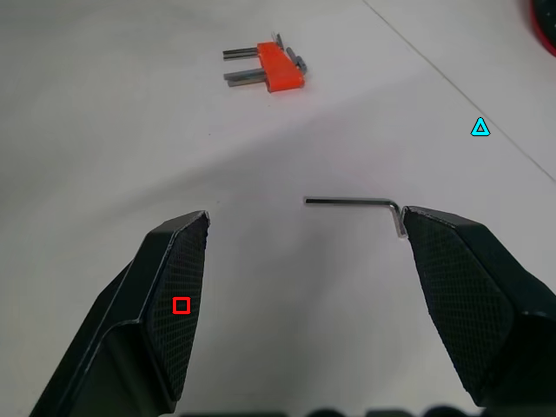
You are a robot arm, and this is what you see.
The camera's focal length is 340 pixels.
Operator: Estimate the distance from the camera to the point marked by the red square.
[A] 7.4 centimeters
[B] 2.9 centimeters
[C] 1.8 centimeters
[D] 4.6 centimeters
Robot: [A]
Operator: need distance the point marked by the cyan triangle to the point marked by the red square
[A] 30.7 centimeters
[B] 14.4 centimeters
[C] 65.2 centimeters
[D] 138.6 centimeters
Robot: [A]
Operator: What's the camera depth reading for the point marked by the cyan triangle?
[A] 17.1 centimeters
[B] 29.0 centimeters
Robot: [B]
